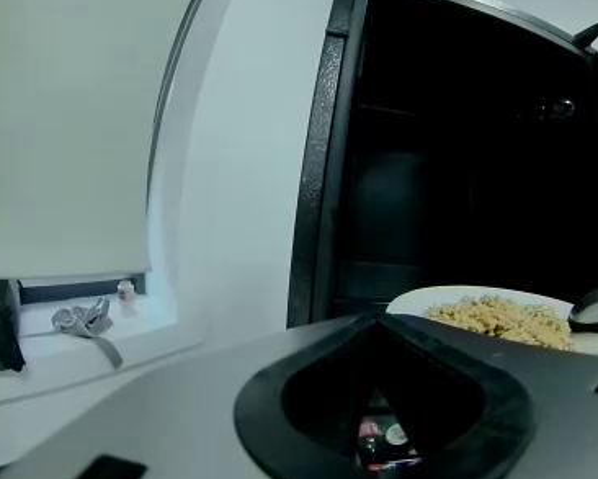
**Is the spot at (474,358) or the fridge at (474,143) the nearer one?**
The spot at (474,358) is closer to the camera.

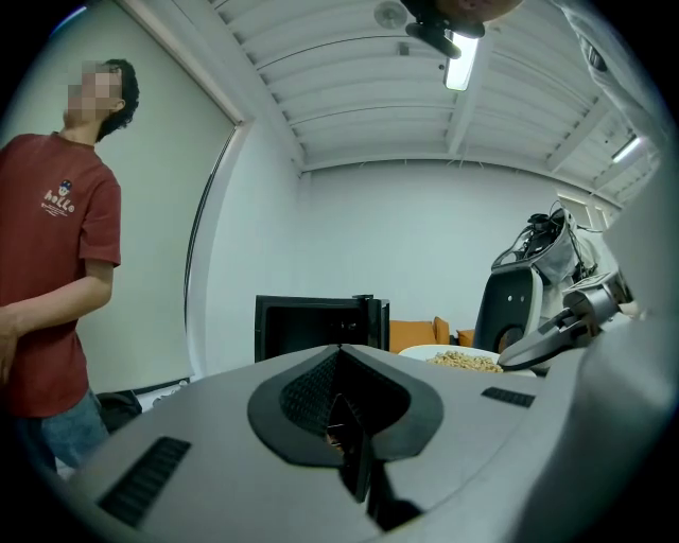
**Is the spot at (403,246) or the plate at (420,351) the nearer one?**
The plate at (420,351) is closer to the camera.

